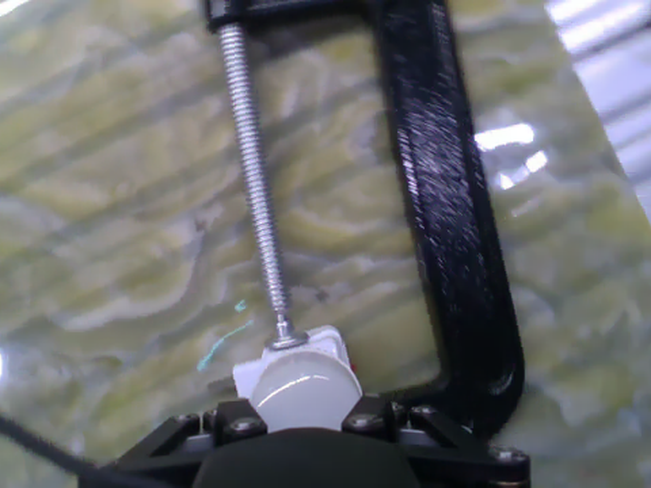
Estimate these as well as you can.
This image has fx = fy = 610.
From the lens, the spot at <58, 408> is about 35.1 centimetres away.
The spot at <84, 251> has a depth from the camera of 35.1 centimetres.
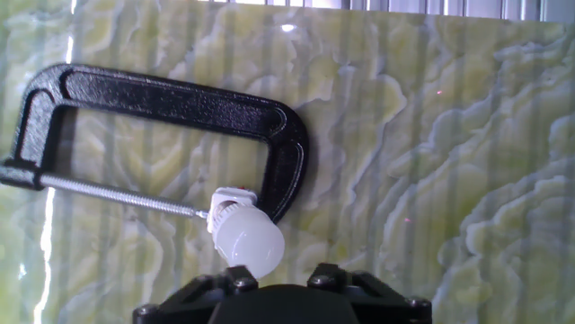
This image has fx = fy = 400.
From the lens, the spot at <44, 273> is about 43.0 centimetres away.
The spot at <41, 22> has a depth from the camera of 42.8 centimetres.
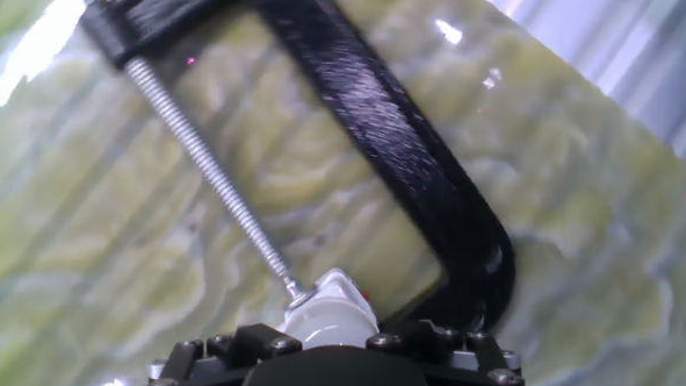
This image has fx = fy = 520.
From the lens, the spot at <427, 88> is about 33.3 centimetres away.
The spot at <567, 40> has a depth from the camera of 33.3 centimetres.
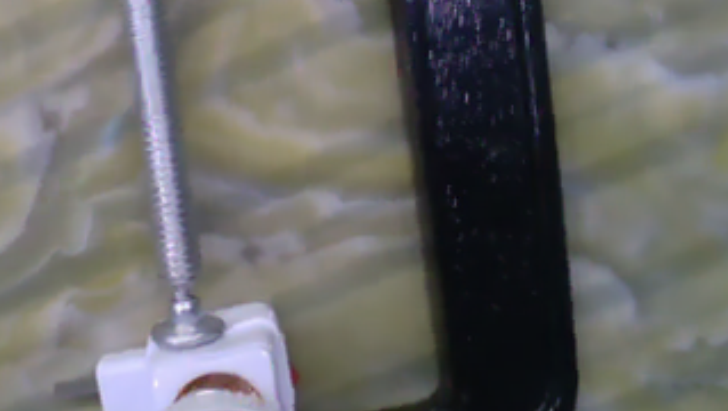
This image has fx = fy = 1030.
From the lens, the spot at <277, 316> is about 35.6 centimetres away.
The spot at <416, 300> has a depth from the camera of 36.1 centimetres.
